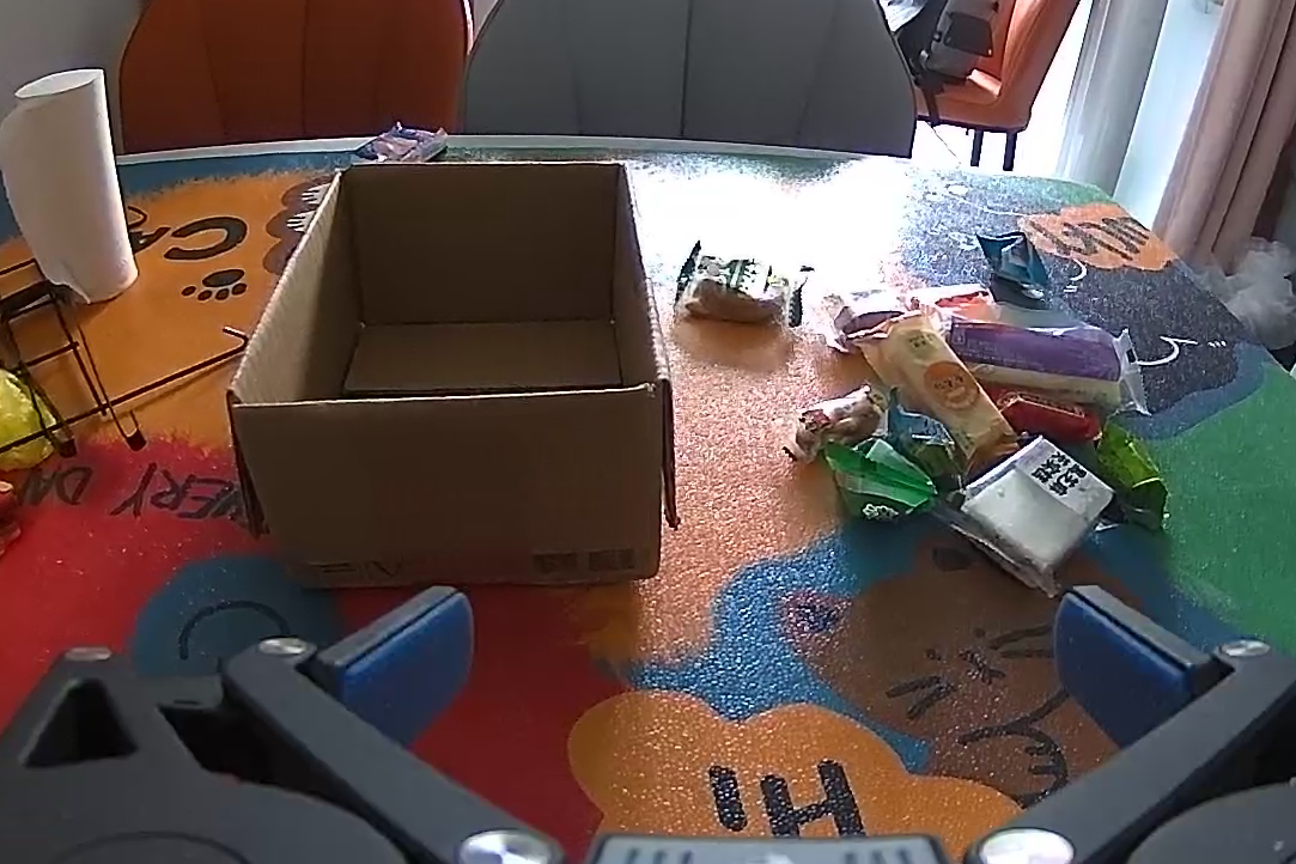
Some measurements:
<question>Find the cardboard box near x=448, y=399 in the image. Is the green packet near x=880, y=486 to the right or left of it?</question>
<answer>right</answer>
<question>Would a 5 cm gap between the fingers be too small for the green packet? True or false?</question>
<answer>false</answer>
